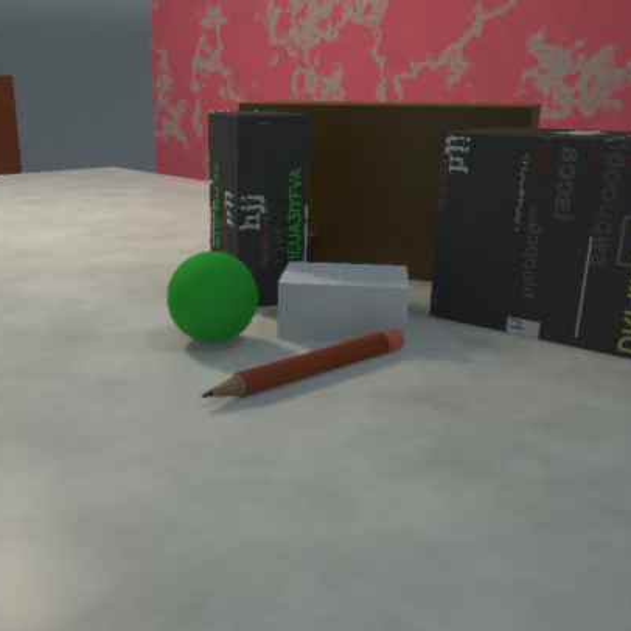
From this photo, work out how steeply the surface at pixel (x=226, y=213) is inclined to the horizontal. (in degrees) 90°.
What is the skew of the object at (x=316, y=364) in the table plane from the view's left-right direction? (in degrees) 44°.
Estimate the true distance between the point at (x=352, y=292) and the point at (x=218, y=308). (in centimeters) 8cm.
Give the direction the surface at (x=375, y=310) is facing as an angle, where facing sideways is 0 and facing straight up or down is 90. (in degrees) 0°.
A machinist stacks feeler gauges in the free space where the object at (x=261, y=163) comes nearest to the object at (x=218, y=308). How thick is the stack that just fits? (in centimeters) 4cm.
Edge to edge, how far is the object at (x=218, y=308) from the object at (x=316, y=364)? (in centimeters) 5cm.
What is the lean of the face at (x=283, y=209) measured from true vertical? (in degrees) 0°.
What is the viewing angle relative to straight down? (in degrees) 74°.
